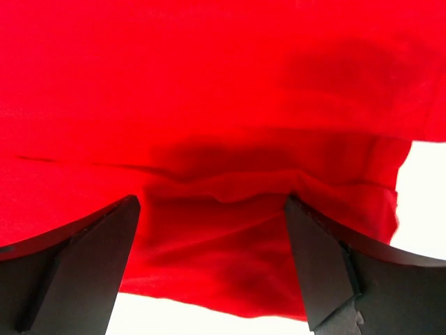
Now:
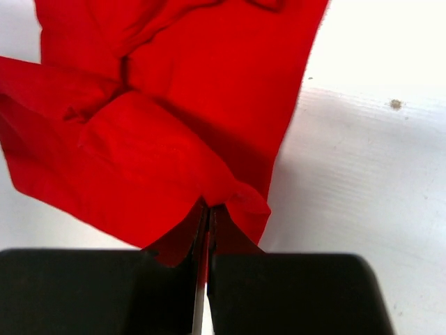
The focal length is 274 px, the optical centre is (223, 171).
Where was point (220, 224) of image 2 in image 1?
on the gripper
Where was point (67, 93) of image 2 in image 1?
out of view
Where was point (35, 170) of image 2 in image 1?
out of view
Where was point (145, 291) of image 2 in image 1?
on the gripper
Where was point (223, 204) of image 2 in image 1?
on the gripper
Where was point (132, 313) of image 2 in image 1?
on the gripper
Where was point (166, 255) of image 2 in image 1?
on the gripper
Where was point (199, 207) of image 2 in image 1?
on the gripper
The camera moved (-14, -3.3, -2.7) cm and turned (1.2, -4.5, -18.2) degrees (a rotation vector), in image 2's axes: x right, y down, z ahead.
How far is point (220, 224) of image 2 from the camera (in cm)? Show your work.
In image 1: it moves with the camera, so can't triangulate
Estimated depth ≈ 10.0 cm
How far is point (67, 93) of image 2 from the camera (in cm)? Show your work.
In image 1: out of view, so can't triangulate
Estimated depth ≈ 19.5 cm
